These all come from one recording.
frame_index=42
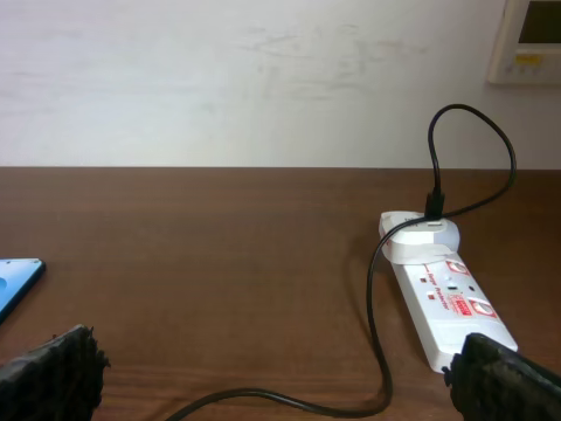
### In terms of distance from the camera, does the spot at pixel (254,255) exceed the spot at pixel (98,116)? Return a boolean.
False

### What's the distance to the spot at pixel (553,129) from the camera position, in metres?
0.604m

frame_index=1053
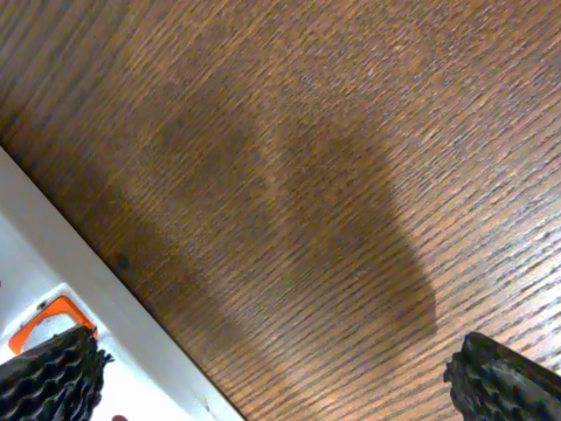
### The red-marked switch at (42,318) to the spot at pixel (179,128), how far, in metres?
0.067m

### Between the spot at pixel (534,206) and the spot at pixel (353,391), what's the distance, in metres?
0.076m

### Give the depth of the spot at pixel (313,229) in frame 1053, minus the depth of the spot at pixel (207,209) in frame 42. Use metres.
-0.391m

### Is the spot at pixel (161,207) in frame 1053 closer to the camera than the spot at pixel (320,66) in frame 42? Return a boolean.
True

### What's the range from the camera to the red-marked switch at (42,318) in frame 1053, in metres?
0.107m

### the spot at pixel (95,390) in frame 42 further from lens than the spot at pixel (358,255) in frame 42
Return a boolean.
False

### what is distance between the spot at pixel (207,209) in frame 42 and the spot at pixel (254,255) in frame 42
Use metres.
0.122m

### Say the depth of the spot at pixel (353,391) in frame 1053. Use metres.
0.120m

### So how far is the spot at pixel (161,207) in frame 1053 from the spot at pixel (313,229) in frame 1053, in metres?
0.049m

